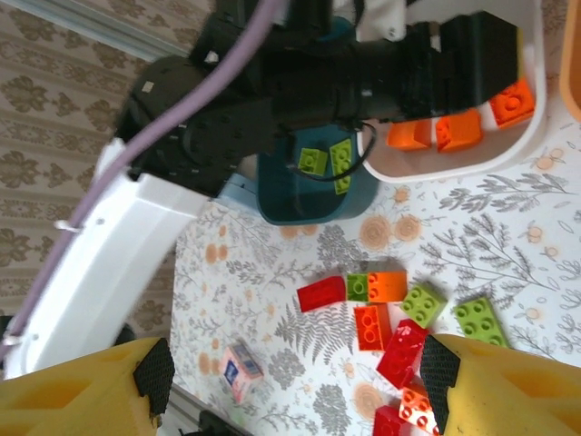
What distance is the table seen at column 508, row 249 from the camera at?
Its depth is about 12.4 in.
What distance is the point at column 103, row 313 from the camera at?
Its depth is about 9.2 in.
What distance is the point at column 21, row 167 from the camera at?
Its depth is about 25.3 in.
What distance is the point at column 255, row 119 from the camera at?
Its depth is about 8.1 in.
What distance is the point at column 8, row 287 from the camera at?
Its depth is about 24.6 in.
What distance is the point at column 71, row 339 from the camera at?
Its depth is about 9.0 in.
